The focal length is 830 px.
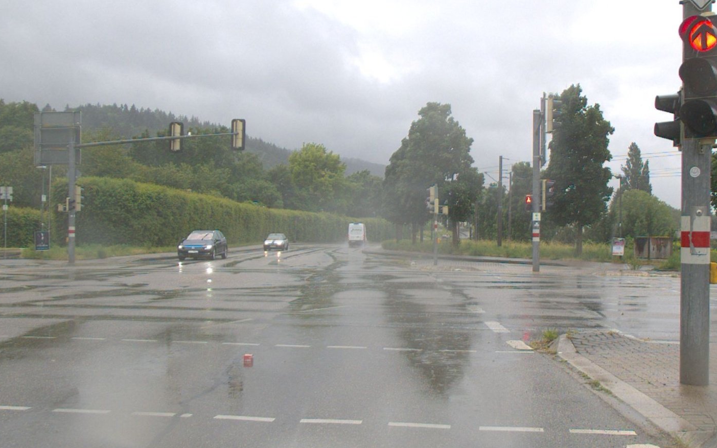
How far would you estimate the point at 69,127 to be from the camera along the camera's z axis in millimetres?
39442

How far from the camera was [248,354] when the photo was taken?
9517 millimetres

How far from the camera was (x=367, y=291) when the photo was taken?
19.8m

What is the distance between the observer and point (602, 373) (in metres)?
8.53

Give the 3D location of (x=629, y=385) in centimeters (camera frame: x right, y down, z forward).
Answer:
(263, 150, 793)

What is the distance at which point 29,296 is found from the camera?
17.9 m

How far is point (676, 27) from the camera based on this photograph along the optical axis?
8.17 m

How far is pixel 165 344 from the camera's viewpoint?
1099cm

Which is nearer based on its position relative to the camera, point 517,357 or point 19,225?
point 517,357

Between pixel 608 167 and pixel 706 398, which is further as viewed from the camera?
pixel 608 167

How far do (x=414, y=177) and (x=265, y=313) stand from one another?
3971 centimetres

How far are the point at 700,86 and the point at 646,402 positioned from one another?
9.61 ft

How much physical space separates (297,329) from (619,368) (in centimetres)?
519

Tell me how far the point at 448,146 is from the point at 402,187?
3.92 metres

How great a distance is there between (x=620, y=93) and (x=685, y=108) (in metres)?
0.71

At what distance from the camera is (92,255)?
41.6 meters

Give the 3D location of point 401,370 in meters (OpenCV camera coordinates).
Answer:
(0.46, 1.50, 8.81)

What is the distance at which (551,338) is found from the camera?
36.8ft

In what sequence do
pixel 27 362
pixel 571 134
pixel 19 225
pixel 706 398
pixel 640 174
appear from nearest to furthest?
pixel 706 398 < pixel 640 174 < pixel 27 362 < pixel 571 134 < pixel 19 225

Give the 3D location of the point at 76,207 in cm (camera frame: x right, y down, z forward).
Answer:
(-1322, -76, 3921)

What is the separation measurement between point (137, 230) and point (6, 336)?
40910 millimetres

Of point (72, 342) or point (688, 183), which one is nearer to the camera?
point (688, 183)

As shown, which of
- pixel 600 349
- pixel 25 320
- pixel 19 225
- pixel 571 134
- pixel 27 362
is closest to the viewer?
pixel 27 362
